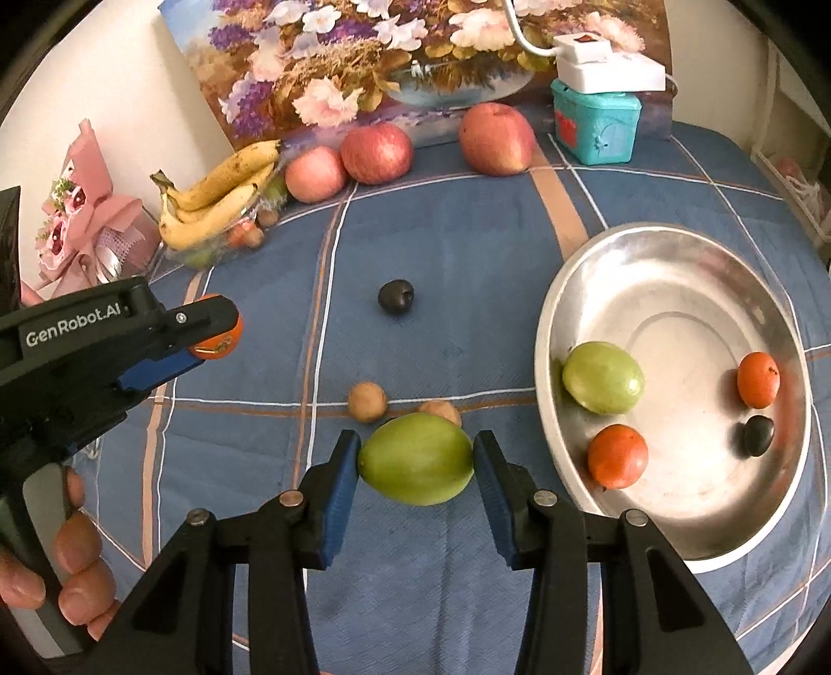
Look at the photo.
The side of the image the teal box located at (x=595, y=124) must move toward to reach the green fruit located at (x=416, y=459) is the left.
Moving the dark plum located at (x=396, y=297) over to the teal box located at (x=595, y=124) requires a horizontal shift in the frame to the right.
Pushing the green fruit located at (x=416, y=459) to the dark plum located at (x=396, y=297) moves it, in depth from the camera, farther
